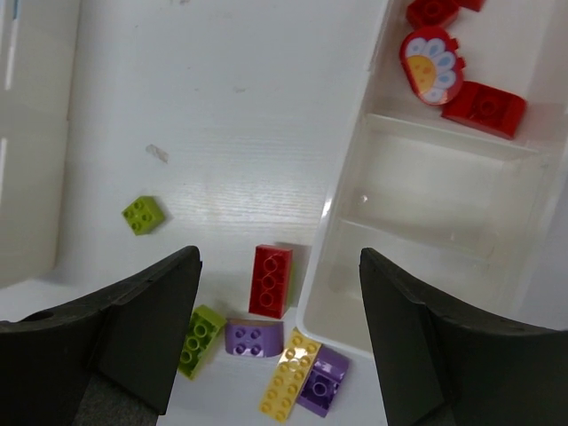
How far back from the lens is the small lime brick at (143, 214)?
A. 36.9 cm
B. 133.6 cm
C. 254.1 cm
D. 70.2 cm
A. 36.9 cm

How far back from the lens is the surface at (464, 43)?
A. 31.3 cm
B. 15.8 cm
A. 31.3 cm

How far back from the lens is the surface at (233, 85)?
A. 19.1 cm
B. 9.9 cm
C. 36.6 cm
C. 36.6 cm

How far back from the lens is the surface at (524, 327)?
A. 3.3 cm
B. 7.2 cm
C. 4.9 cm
B. 7.2 cm

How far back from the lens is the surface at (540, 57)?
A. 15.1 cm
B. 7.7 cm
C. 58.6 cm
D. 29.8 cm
D. 29.8 cm

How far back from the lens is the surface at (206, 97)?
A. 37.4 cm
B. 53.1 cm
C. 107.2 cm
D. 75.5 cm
A. 37.4 cm

